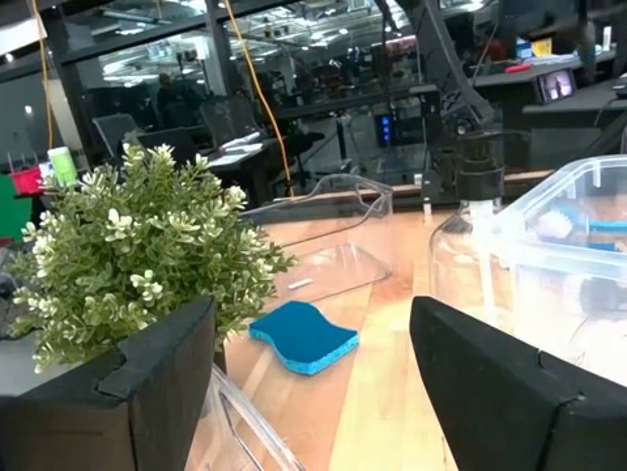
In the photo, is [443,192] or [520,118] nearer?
[443,192]

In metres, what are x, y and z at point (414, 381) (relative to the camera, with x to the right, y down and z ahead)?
(0.082, 0.120, 0.353)

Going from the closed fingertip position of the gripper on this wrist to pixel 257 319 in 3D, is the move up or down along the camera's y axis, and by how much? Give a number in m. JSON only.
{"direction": "down", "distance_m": 0.073}

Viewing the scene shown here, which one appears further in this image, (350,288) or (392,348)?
(350,288)

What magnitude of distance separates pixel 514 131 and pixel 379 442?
1246 millimetres

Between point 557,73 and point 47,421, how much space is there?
4.912 feet

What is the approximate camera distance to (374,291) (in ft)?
1.665

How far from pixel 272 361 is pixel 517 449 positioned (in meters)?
0.353

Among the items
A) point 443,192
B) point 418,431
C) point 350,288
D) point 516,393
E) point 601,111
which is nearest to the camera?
point 516,393

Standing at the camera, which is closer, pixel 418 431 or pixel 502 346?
pixel 502 346

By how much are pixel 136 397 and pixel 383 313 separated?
1.369ft

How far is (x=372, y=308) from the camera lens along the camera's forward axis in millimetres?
472

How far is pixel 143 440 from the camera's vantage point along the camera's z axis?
0.060 metres

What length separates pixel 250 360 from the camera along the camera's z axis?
0.411 m

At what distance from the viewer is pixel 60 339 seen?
245mm

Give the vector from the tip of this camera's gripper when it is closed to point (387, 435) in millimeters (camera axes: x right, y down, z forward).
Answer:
(52, 123, 196)

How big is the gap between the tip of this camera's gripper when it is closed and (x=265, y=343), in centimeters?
34.3

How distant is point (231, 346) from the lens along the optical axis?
17.33 inches

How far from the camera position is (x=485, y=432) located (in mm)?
77

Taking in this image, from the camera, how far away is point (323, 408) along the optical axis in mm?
337

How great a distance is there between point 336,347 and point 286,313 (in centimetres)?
8.9

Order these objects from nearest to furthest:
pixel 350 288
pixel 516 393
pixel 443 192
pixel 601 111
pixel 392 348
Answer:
pixel 516 393 → pixel 392 348 → pixel 350 288 → pixel 443 192 → pixel 601 111

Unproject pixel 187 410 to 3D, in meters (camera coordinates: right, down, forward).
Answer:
(-0.024, 0.033, 0.079)

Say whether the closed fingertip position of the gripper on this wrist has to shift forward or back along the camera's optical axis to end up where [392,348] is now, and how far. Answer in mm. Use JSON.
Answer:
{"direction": "forward", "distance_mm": 289}

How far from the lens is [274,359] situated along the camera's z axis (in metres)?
0.408

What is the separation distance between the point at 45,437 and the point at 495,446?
70 millimetres

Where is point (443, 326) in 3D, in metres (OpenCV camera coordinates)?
(0.027, 0.019, 0.091)
